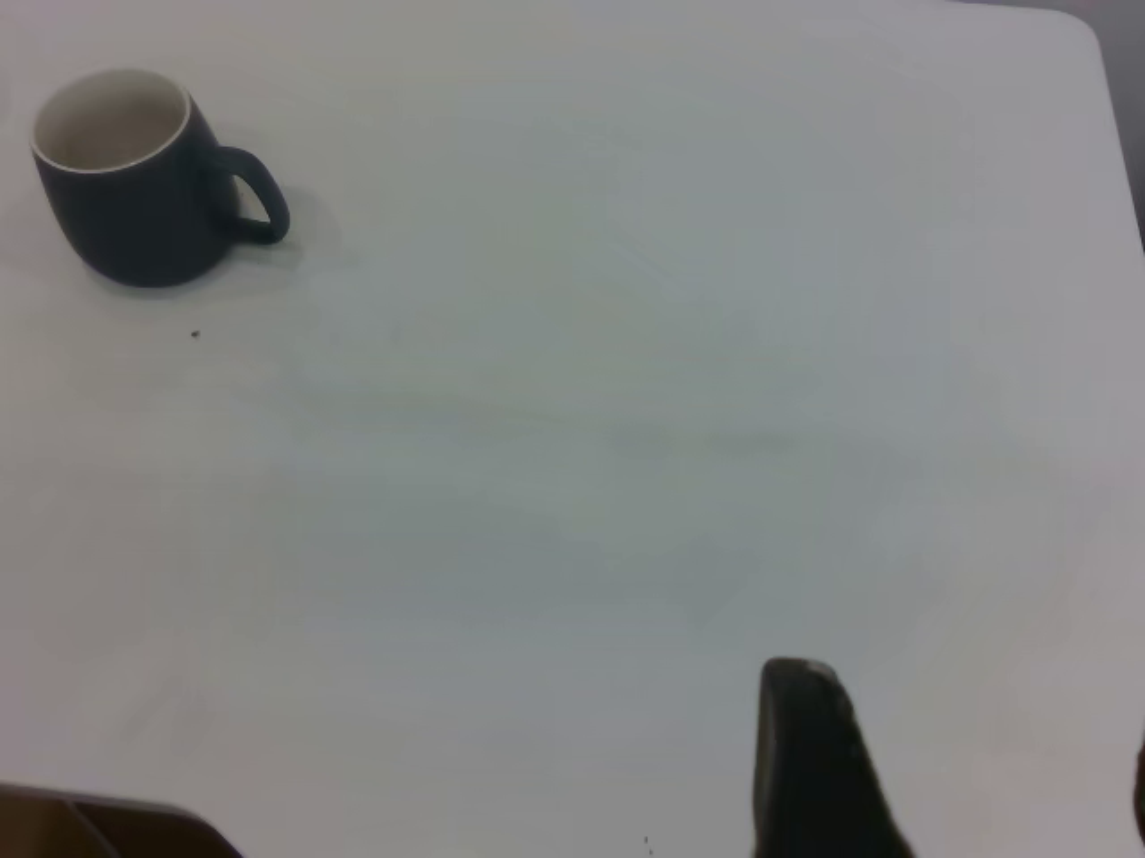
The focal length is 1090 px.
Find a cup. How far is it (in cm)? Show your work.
Location: (136, 174)
Edge pixels: (56, 213), (217, 143)
Span in pixels = √((217 − 56)² + (213 − 143)²) = 176 px
Actual span ≈ 8.8 cm
Depth = focal length × actual span ÷ span in pixels = 1090 × 8.8 ÷ 176 = 54.5 cm
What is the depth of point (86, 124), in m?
0.578
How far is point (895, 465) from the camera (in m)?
0.540
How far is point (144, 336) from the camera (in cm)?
58.9
